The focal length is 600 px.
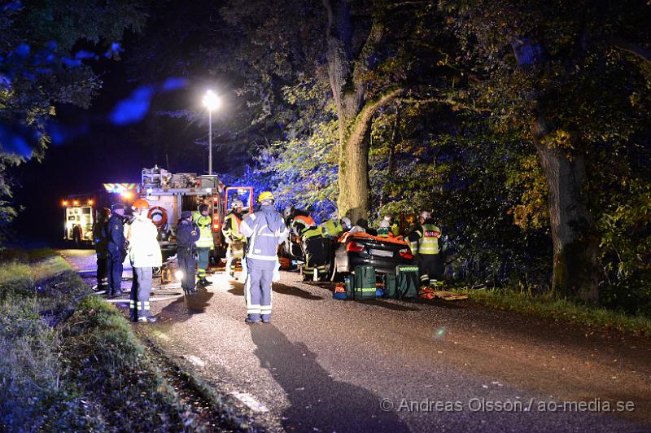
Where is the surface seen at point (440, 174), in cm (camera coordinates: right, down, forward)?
(307, -112, 1598)

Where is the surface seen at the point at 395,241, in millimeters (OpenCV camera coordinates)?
(1434, 512, 12367)

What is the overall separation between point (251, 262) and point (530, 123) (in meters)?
5.81

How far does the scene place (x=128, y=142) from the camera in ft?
164

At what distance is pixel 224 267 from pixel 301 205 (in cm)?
667

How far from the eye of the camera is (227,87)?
110 ft

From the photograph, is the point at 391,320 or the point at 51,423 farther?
the point at 391,320

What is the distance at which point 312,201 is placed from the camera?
21.4m

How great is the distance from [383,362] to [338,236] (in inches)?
284

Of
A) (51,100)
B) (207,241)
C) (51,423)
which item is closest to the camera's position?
(51,423)

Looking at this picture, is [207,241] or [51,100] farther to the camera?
[51,100]

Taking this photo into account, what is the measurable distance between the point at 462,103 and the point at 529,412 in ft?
34.5

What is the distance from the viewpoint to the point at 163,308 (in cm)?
1043

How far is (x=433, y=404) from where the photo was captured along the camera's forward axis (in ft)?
16.9

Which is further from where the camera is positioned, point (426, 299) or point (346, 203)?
point (346, 203)

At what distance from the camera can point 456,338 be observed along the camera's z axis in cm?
779

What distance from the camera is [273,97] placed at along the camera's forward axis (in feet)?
98.8

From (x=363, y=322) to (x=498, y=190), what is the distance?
688 centimetres

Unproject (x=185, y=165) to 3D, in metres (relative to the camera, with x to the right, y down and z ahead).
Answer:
(-10.04, -3.64, 42.91)

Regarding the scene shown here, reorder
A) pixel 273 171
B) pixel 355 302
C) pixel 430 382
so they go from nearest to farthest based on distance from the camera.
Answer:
1. pixel 430 382
2. pixel 355 302
3. pixel 273 171

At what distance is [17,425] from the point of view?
431cm

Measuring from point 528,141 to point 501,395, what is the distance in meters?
8.89

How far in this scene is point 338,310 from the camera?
1002 cm
